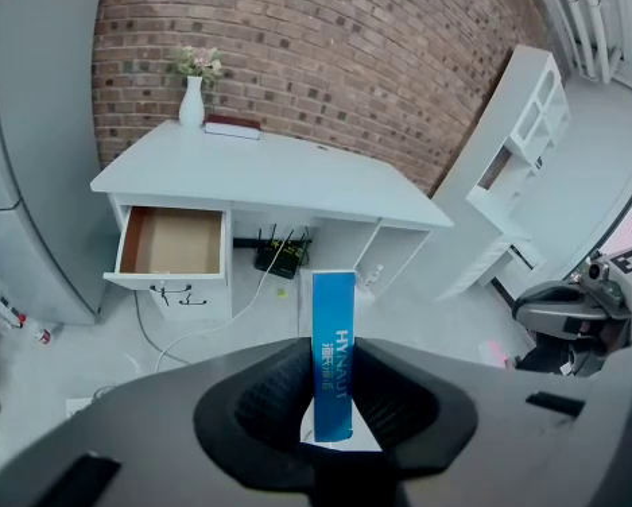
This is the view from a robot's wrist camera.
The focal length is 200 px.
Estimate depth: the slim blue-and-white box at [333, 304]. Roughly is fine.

Around 10 centimetres

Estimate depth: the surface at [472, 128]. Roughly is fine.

Around 117 centimetres

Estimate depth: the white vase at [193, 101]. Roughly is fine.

Around 65 centimetres

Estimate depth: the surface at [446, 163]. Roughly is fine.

Around 137 centimetres

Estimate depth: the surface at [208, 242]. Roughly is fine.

Around 66 centimetres

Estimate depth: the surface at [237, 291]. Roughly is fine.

Around 115 centimetres

